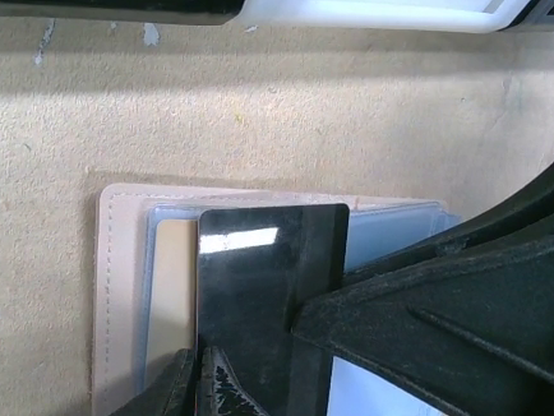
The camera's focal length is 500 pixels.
Operator: After flipping this image so top swaps with bottom, is the card holder seen at (116, 296) on the right or left?
Robot: left
Operator: The cream card seen at (174, 283) should sit in the middle of the final image. Trimming is not allowed, only adding canvas: which side, left or right?
Robot: left
